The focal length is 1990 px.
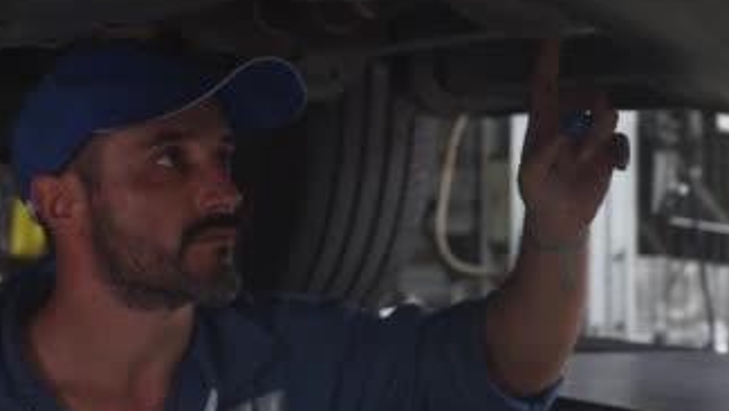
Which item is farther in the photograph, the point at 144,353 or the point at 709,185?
the point at 709,185

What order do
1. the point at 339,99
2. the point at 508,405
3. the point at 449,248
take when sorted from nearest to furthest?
the point at 508,405 → the point at 339,99 → the point at 449,248

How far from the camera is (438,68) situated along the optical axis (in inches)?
106

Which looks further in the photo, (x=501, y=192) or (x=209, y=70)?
(x=501, y=192)

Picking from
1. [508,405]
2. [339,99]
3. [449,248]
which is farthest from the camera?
[449,248]

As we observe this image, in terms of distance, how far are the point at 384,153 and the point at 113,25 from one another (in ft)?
3.23

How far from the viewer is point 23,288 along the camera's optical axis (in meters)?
2.23

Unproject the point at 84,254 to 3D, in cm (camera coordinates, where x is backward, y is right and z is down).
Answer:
(-214, -30, 5)

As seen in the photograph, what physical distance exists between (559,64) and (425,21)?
0.19 meters

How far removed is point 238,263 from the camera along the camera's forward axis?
2.88 meters

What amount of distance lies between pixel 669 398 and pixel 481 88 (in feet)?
1.60

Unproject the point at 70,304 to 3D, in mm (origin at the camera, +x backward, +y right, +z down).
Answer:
(-2147, -314, 105)

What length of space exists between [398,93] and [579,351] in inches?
25.1

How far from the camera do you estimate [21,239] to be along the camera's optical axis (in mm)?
5226

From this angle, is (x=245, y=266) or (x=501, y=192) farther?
(x=501, y=192)

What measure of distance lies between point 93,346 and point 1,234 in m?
3.21

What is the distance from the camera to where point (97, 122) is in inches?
82.2

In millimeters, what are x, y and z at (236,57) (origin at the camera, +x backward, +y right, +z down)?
(-2230, -143, -166)

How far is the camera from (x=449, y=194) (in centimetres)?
566

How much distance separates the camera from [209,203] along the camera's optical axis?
2.09 m

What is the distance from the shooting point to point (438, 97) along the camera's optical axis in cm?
271

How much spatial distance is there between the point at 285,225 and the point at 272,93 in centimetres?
68

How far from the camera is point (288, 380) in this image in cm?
213
